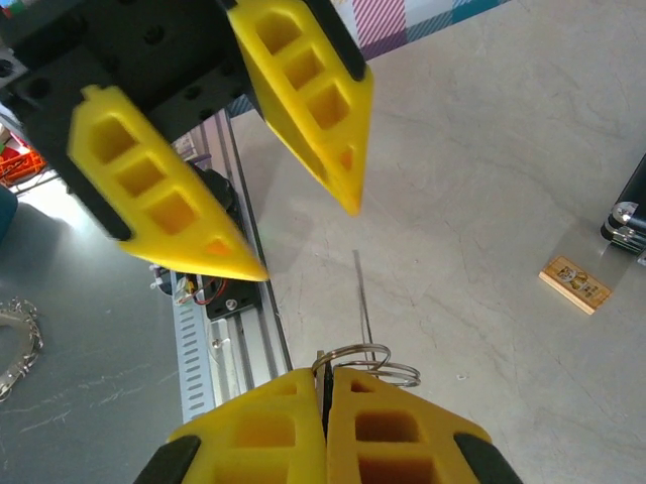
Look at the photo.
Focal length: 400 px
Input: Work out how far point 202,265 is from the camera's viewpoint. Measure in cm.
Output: ~10.8 cm
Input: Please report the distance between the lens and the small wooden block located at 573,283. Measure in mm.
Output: ~397 mm
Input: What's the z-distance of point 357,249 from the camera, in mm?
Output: ~494 mm
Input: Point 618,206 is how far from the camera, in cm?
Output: ~37.9 cm
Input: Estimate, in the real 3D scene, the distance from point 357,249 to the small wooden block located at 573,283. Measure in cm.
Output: ~23.3 cm
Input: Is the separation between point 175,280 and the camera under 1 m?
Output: Yes
